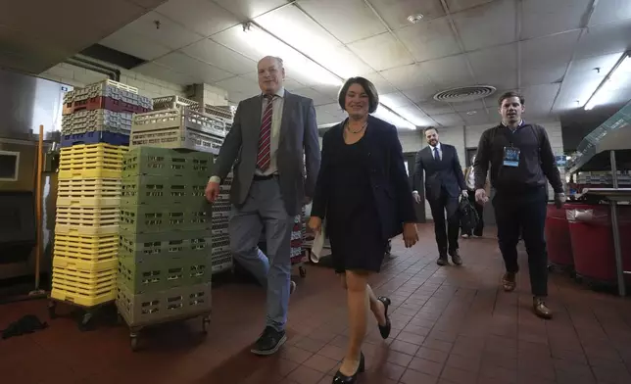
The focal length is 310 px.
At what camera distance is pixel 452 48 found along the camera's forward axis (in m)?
4.59

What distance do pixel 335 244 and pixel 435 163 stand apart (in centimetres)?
302

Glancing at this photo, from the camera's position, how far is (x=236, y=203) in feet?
5.96

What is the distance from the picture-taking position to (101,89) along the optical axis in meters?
2.24

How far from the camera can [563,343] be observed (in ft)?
5.84

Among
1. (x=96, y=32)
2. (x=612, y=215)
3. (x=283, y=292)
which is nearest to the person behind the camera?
(x=283, y=292)

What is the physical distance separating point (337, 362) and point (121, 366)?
1085 millimetres

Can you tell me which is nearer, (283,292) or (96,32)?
(283,292)

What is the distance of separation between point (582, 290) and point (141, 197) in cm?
363

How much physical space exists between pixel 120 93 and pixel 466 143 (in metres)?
10.2

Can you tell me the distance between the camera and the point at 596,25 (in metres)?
4.01

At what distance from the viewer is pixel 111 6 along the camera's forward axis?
2.86 meters

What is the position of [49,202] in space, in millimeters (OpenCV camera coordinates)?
(-2729, 106, 3191)

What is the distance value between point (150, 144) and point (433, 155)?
10.9 ft

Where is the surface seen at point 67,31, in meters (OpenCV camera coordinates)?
(-2.55, -1.64, 3.19)

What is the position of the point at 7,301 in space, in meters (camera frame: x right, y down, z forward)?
(-2.56, 0.91, 2.58)

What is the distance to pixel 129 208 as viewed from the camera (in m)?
1.89

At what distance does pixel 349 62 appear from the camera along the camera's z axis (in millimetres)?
5051

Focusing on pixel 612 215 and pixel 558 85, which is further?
pixel 558 85

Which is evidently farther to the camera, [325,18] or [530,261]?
[325,18]

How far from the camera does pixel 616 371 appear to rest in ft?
4.86

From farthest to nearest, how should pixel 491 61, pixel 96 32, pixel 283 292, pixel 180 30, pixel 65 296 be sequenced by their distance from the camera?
pixel 491 61, pixel 180 30, pixel 96 32, pixel 65 296, pixel 283 292

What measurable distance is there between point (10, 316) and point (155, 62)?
396 centimetres
